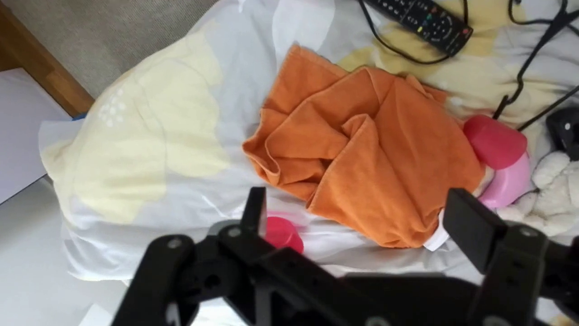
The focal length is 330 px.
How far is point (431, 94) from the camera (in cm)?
55.8
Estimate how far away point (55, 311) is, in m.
0.88
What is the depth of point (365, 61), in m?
0.55
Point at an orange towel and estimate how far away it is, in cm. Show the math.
Location: (376, 149)
Edges: (333, 220), (405, 75)
Apparent size = sqrt((405 - 333)^2 + (220 - 75)^2) = 162 px
True size ≈ 28.3 cm
Distance = focal length * true size / apparent size = 330 * 28.3 / 162 = 57.6 cm
